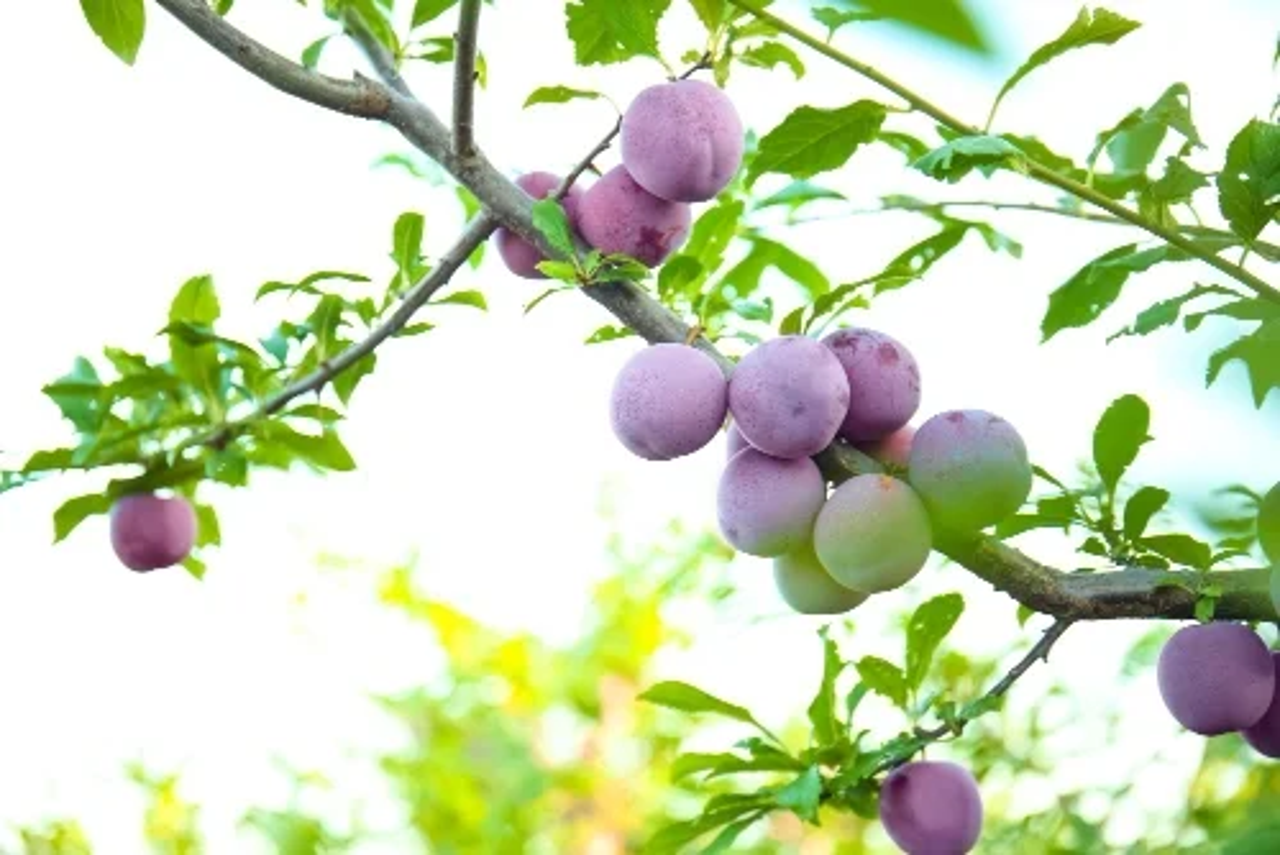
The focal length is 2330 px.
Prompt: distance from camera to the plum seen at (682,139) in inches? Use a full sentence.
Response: The depth at the plum seen at (682,139) is 33.6 in.

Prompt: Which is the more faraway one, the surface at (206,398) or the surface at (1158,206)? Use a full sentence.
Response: Of the two, the surface at (206,398) and the surface at (1158,206), the farther is the surface at (206,398).

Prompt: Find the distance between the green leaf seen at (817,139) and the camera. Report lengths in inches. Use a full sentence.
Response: Seen from the camera, the green leaf seen at (817,139) lies at a depth of 33.5 in.

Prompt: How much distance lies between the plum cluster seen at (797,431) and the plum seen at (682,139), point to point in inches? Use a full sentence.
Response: From the plum cluster seen at (797,431) to the plum seen at (682,139) it is 5.3 in.

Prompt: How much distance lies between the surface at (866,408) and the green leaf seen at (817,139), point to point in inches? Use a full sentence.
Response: The green leaf seen at (817,139) lies at a distance from the surface at (866,408) of about 4.1 in.

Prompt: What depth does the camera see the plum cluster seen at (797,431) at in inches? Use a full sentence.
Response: Measured from the camera, the plum cluster seen at (797,431) is 30.8 in away.

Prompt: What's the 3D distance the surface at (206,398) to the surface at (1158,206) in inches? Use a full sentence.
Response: A straight line from the surface at (206,398) to the surface at (1158,206) would be 20.0 in long.

